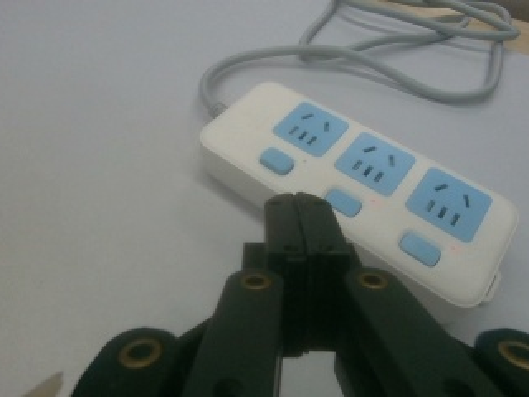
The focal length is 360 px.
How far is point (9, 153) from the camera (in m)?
0.239
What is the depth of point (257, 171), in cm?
19.2
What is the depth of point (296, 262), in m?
0.082
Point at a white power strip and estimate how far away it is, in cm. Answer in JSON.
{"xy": [432, 224], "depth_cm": 17.3}
